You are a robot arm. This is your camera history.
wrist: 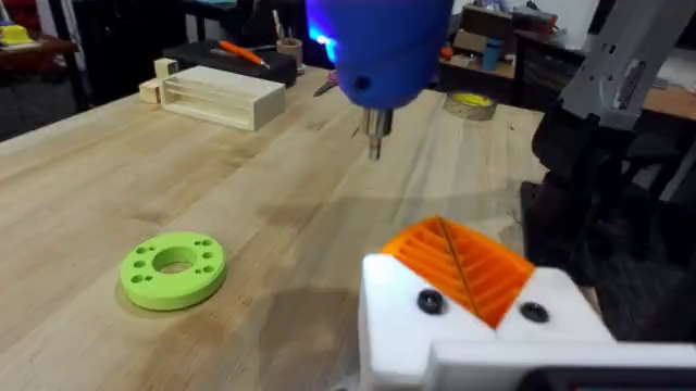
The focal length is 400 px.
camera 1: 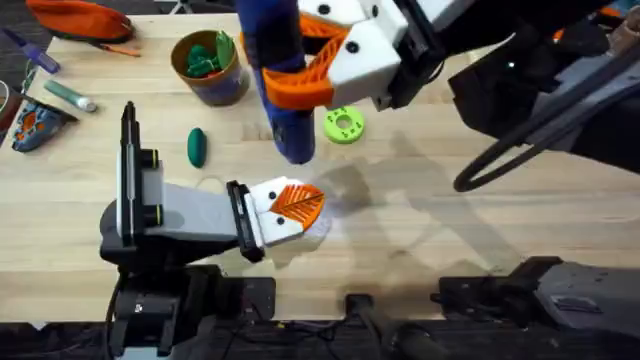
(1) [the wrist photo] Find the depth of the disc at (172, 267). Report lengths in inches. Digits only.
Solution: 14.7
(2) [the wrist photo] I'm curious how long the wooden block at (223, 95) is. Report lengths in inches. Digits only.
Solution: 8.4
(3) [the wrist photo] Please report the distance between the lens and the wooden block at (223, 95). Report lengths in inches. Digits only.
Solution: 26.1
